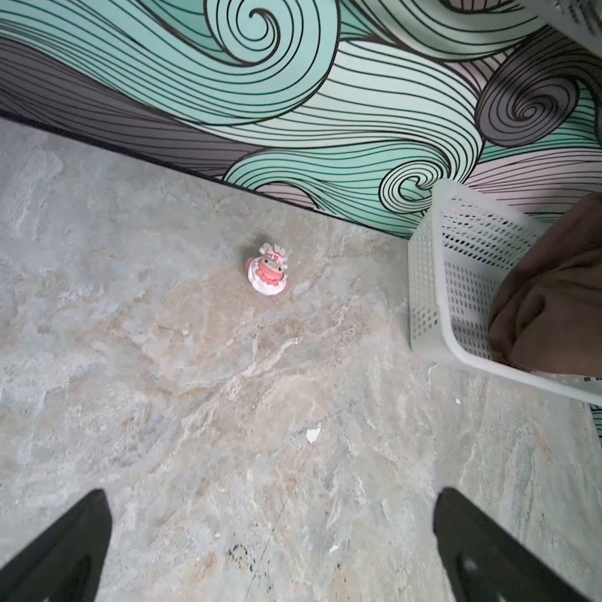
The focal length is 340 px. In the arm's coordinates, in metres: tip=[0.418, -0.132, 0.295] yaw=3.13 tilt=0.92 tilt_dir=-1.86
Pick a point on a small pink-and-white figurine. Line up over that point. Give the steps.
Small pink-and-white figurine: pixel (267, 266)
Going straight down, the gripper lands at: (172, 477)
Offset right in the picture: about 0.085 m
Offset up in the picture: about 0.219 m
Picture right, in the arm's axes = (cos(yaw), sin(yaw)) = (cos(3.13), sin(3.13)) = (-1.000, 0.012)
Picture up, in the arm's axes = (-sin(yaw), cos(yaw)) = (-0.012, -1.000)
Move = offset right * picture right + offset up * picture up = 0.085 * (-1.000, 0.012) + 0.219 * (-0.012, -1.000) = (-0.088, -0.218) m
New position = tip + move = (0.418, -0.132) + (-0.088, -0.218) = (0.330, -0.350) m
Distance to move = sqrt((-0.088)^2 + (-0.218)^2) = 0.235 m
Already lined up (within 0.02 m)? 0.235 >= 0.02, so no
